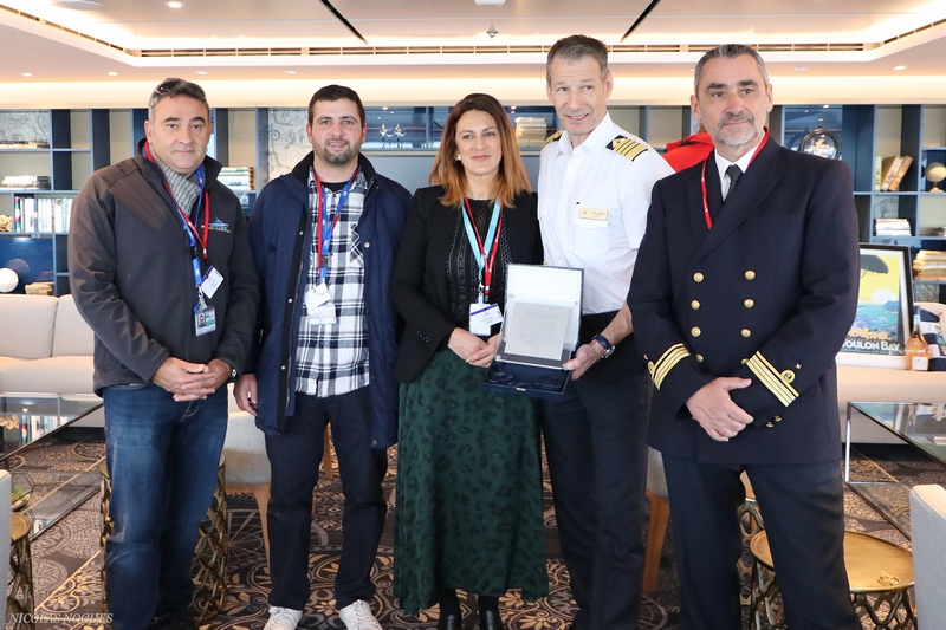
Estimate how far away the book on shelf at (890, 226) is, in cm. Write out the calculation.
Edges: (874, 227), (910, 227)
True span ≈ 35.2 cm
Span in the image = 910 − 874 = 36 px
Focal length ≈ 830 px
Distance from the camera = focal length × true span ÷ span in the image = 830 × 35.2 ÷ 36 = 811.6 cm
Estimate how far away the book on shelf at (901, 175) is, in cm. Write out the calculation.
Edges: (909, 156), (891, 191)
True span ≈ 38.4 cm
Span in the image = √((909 − 891)² + (191 − 156)²) = 39 px
Distance from the camera = focal length × true span ÷ span in the image = 830 × 38.4 ÷ 39 = 817.2 cm
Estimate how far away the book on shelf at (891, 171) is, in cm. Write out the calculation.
Edges: (900, 155), (880, 190)
True span ≈ 38.8 cm
Span in the image = √((900 − 880)² + (190 − 155)²) = 40 px
Distance from the camera = focal length × true span ÷ span in the image = 830 × 38.8 ÷ 40 = 805.1 cm
